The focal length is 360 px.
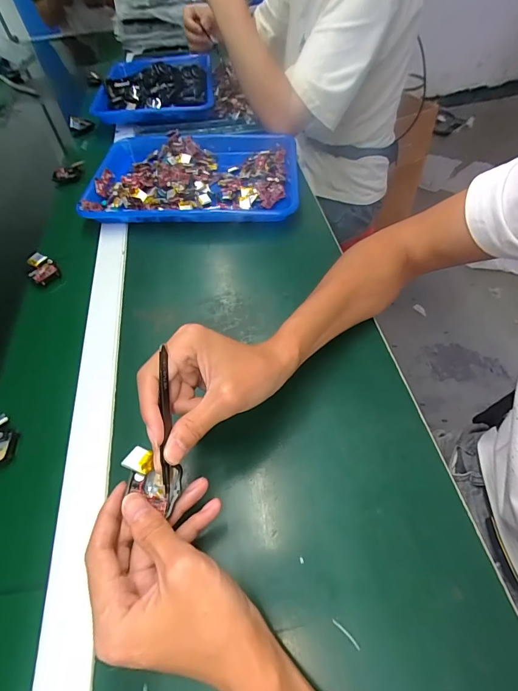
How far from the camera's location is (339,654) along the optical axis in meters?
0.246

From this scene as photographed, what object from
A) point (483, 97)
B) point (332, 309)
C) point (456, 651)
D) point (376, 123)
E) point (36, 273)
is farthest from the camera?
point (483, 97)

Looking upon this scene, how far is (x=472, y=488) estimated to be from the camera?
1.495 feet

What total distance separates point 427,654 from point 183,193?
23.29 inches

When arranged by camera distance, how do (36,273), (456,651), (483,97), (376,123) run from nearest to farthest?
(456,651) → (36,273) → (376,123) → (483,97)

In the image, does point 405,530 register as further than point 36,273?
No

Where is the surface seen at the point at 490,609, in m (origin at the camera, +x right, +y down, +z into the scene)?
(0.167, 0.191, 0.259)

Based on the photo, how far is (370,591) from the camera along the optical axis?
0.266 m

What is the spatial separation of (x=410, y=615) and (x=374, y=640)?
3.1 cm

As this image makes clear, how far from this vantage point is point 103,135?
0.748 metres

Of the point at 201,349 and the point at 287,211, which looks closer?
the point at 201,349

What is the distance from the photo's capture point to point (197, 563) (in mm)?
216

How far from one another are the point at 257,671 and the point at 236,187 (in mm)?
577

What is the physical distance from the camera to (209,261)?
0.500 m

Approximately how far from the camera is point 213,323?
0.433m

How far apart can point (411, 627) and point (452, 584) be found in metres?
0.044

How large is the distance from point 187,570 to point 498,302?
140.5cm

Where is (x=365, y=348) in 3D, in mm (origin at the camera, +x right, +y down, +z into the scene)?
(117, 4, 394)

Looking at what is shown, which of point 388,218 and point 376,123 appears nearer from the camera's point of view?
point 376,123

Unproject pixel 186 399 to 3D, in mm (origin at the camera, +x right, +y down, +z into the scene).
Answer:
(-58, 44, 290)

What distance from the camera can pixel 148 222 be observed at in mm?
541

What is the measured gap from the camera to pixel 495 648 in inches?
9.74

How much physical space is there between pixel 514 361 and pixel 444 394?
0.850 feet
